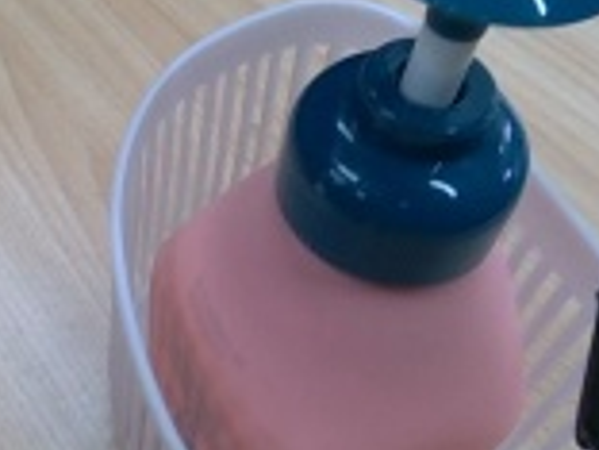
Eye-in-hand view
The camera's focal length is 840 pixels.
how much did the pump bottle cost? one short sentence I can't tell its price from the photo.
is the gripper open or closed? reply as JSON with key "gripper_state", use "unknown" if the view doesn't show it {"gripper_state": "unknown"}
Between the point at 293,294 and the point at 17,432, how much farther out is the latter, in cm? About 8.0cm.
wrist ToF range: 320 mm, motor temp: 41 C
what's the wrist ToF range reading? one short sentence The wrist ToF range reads 320 mm.
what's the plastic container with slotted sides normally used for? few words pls holding or organizing small items
